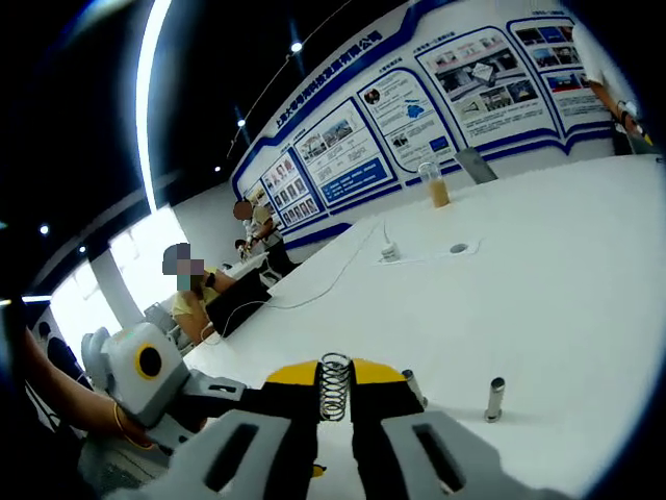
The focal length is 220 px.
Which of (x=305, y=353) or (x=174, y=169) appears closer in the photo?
(x=305, y=353)

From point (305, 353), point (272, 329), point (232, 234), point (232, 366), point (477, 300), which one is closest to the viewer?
point (477, 300)

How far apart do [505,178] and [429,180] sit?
373mm

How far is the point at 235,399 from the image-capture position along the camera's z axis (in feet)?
0.436

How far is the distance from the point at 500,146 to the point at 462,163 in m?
1.080

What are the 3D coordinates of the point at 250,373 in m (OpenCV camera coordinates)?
(-0.167, 0.224, 0.357)

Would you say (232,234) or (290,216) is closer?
(290,216)

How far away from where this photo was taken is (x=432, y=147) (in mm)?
1761

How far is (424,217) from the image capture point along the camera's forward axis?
73.7cm

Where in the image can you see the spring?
[333,386]

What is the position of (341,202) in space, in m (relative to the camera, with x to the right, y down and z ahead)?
(0.065, -0.734, 2.861)

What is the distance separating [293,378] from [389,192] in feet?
8.144

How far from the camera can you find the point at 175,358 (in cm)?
12.8

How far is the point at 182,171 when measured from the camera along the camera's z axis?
326.0cm

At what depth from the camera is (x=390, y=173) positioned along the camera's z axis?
220.3 centimetres

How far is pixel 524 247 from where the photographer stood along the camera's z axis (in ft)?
0.934

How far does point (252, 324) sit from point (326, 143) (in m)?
2.471

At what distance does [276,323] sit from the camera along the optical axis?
1.710ft
